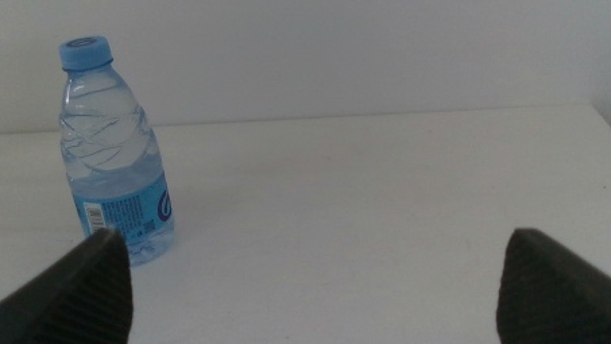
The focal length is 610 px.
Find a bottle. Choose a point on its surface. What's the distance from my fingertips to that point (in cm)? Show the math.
Where the fingertips would meet: pixel (317, 273), depth ≈ 11.9 cm
Bottle: pixel (111, 151), depth ≈ 40.7 cm
Ahead = object depth − fingertip depth = 40.7 − 11.9 = 28.8 cm
Right of the fingertips ≈ -12.1 cm
Down from the fingertips ≈ -0.5 cm
Straight-line distance = √(ahead² + right² + down²) = √(28.8² + (-12.1)² + (-0.5)²) = 31.2 cm
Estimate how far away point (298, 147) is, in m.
0.589
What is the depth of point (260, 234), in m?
0.460
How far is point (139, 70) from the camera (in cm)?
65.2
